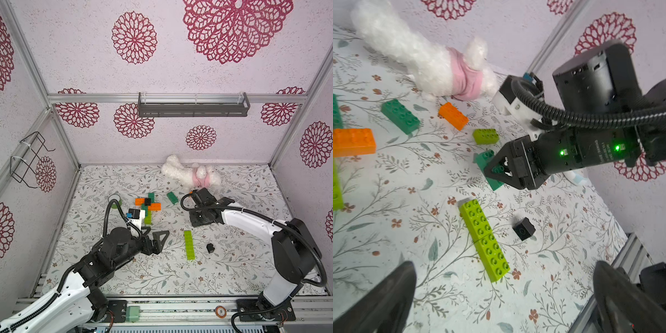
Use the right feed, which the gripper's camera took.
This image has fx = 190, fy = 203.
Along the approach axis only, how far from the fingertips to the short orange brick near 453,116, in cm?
~37.2 cm.
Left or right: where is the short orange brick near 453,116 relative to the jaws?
Left.
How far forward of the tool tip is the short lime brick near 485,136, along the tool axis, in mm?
~375 mm.
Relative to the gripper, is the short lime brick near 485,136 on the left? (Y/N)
Y.
